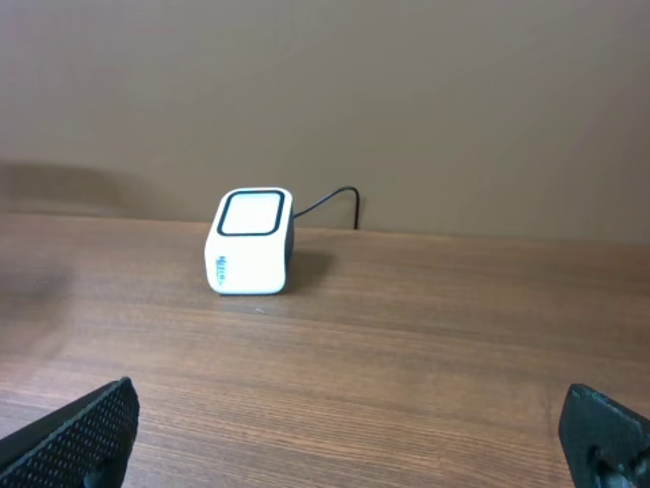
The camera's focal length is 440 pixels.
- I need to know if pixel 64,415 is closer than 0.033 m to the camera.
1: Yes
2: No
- 2
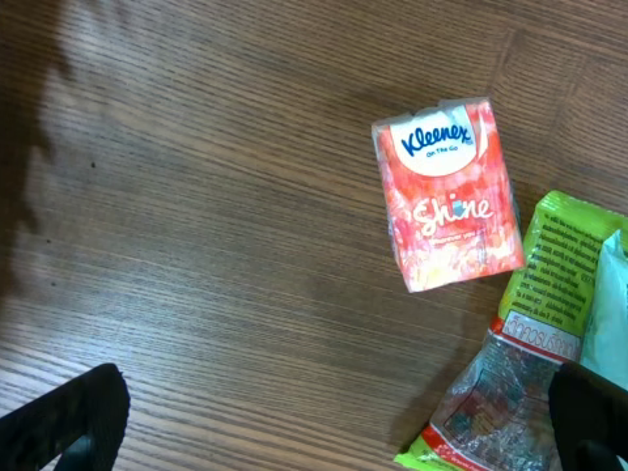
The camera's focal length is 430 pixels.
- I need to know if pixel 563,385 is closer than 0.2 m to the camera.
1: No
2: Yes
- 2
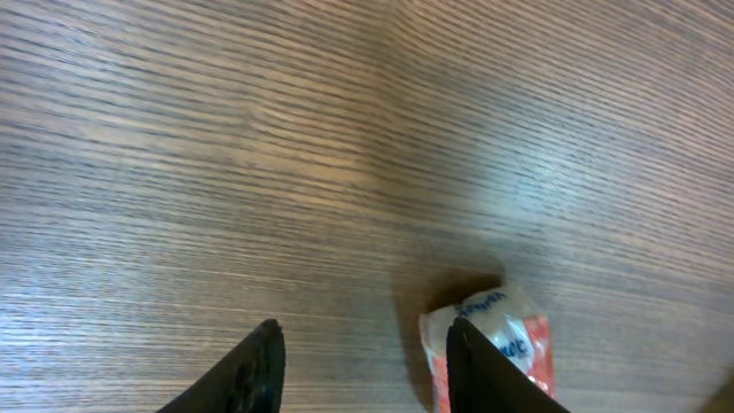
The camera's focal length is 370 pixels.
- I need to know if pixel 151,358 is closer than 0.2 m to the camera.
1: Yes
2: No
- 1
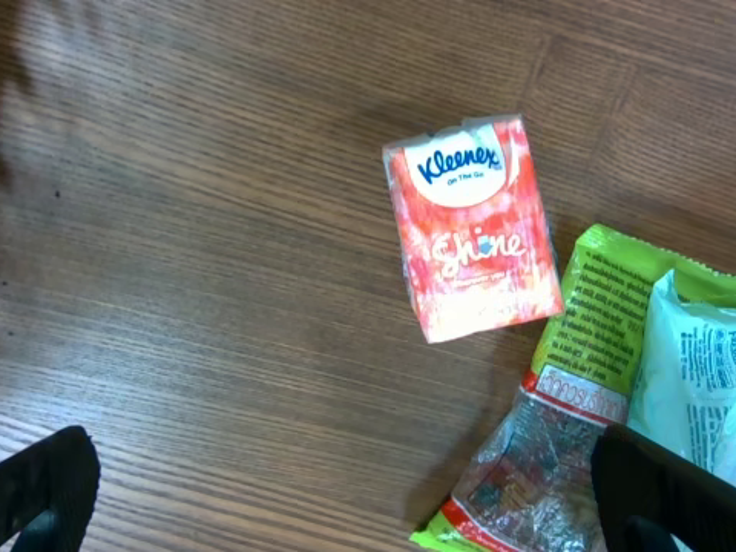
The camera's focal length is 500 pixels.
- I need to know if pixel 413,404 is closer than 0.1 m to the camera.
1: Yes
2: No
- 2
